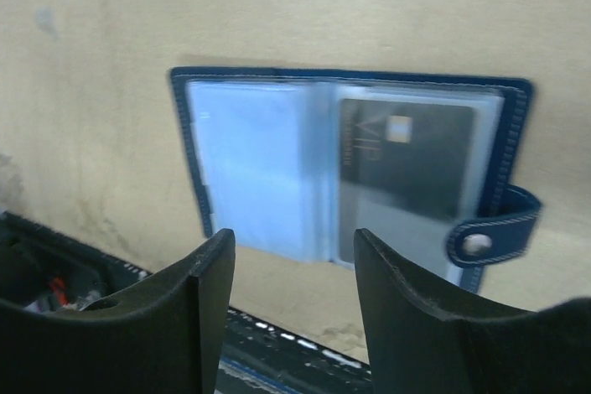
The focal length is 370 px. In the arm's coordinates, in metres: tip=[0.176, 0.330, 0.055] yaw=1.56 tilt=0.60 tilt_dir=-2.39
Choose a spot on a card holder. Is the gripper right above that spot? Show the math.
Card holder: pixel (334, 151)
Spot straight below the gripper: (326, 198)
Error right in the image ~ 0.004 m
Error up in the image ~ 0.025 m
Image right, in the arm's axes = (cos(yaw), sin(yaw)) = (cos(1.56), sin(1.56)) = (0.011, 1.000)
Image up, in the arm's axes = (-sin(yaw), cos(yaw)) = (-1.000, 0.011)
Move = error right * image right + error up * image up = 0.004 * (0.011, 1.000) + 0.025 * (-1.000, 0.011) = (-0.025, 0.004) m
Target = tip + move = (0.176, 0.330) + (-0.025, 0.004) = (0.151, 0.334) m
Length of the move = sqrt((-0.025)**2 + 0.004**2) = 0.025 m
Lined up (within 0.02 m)? 0.025 >= 0.02, so no
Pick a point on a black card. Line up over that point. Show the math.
Black card: pixel (405, 138)
Spot straight below the gripper: (326, 198)
Error right in the image ~ 0.034 m
Error up in the image ~ 0.036 m
Image right, in the arm's axes = (cos(yaw), sin(yaw)) = (cos(1.56), sin(1.56)) = (0.011, 1.000)
Image up, in the arm's axes = (-sin(yaw), cos(yaw)) = (-1.000, 0.011)
Move = error right * image right + error up * image up = 0.034 * (0.011, 1.000) + 0.036 * (-1.000, 0.011) = (-0.036, 0.034) m
Target = tip + move = (0.176, 0.330) + (-0.036, 0.034) = (0.140, 0.364) m
Length of the move = sqrt((-0.036)**2 + 0.034**2) = 0.050 m
Lined up to begin with (within 0.02 m)? 0.050 >= 0.02, so no
